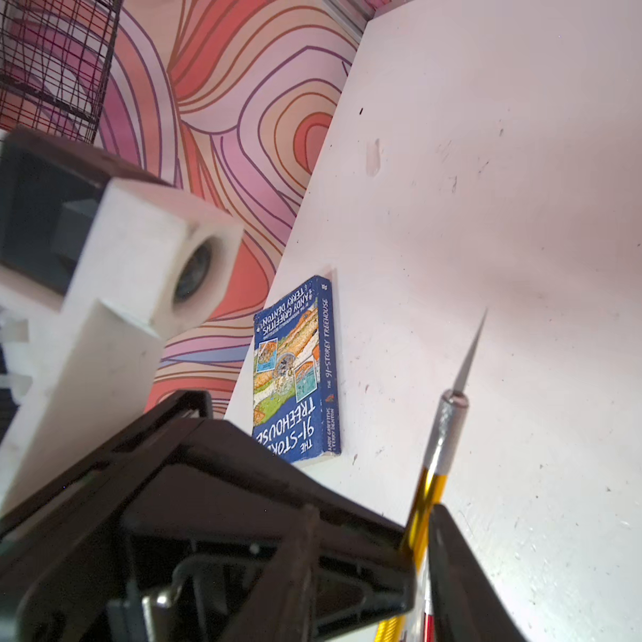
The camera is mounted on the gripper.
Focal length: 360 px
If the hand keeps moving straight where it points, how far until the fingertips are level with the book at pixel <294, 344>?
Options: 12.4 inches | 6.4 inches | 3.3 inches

12.4 inches

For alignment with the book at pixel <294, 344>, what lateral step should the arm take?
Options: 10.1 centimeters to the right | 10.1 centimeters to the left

10.1 centimeters to the left

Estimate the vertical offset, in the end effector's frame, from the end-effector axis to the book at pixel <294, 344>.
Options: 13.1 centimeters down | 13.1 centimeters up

13.1 centimeters down

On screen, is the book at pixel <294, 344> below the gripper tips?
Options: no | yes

no

